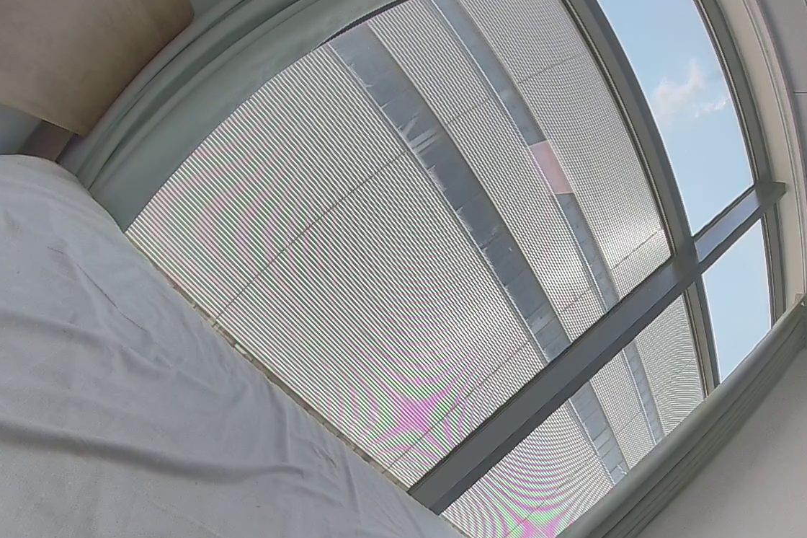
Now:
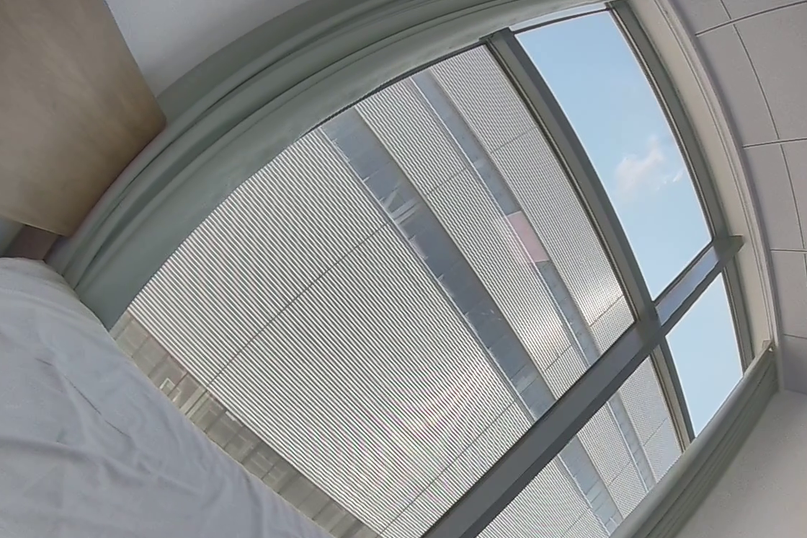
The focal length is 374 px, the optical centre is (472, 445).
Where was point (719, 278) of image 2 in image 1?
[758, 224]
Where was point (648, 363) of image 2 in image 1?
[679, 302]
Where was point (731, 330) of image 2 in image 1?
[765, 279]
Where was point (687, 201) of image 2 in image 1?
[731, 138]
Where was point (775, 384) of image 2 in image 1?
[804, 340]
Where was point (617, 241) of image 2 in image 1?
[661, 169]
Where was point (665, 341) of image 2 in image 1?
[700, 279]
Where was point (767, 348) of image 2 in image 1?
[799, 302]
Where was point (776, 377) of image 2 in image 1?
[805, 333]
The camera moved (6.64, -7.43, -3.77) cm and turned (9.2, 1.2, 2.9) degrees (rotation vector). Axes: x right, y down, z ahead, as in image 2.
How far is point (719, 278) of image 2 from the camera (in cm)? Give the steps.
Match in image 1: (758, 224)
Lens distortion: too large to triangulate
Estimated depth ≈ 191.9 cm
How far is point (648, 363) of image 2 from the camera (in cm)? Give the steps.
Match in image 1: (679, 302)
Lens distortion: too large to triangulate
Estimated depth ≈ 178.3 cm
